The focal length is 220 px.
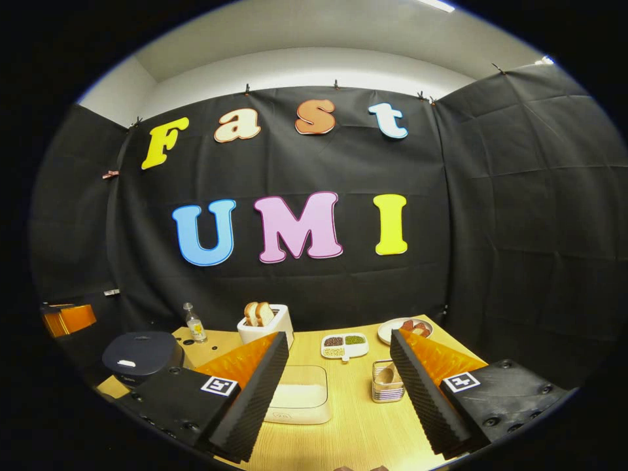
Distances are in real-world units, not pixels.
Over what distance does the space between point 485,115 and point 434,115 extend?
412 mm

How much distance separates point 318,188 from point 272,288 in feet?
1.74

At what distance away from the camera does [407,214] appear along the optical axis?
952 mm

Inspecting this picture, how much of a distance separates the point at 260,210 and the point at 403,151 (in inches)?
31.24

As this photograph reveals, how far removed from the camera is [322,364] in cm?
53.2

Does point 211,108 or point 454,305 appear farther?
point 454,305

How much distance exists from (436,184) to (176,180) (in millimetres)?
1330

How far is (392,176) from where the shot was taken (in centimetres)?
94.4

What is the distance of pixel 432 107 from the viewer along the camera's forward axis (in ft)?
3.33

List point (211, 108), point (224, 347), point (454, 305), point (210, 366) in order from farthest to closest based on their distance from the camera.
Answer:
1. point (454, 305)
2. point (211, 108)
3. point (224, 347)
4. point (210, 366)

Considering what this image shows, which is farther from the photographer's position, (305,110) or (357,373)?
(305,110)

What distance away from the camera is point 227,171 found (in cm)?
84.1

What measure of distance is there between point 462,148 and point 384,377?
4.136 feet

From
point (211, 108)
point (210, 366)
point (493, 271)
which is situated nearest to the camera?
point (210, 366)

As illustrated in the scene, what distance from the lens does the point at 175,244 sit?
0.81 m

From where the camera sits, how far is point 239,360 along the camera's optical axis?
0.308 feet

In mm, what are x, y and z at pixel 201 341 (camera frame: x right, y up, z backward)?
(-465, -468, -646)

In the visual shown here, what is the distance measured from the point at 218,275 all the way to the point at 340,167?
0.77 m

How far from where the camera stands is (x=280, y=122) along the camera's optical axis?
865 mm

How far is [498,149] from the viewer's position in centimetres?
64.9

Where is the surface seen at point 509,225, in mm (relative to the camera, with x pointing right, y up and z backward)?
(881, 63, -642)

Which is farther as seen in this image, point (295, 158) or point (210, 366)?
point (295, 158)

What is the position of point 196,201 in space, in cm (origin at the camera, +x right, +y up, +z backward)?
(-52.8, 17.1, -82.4)
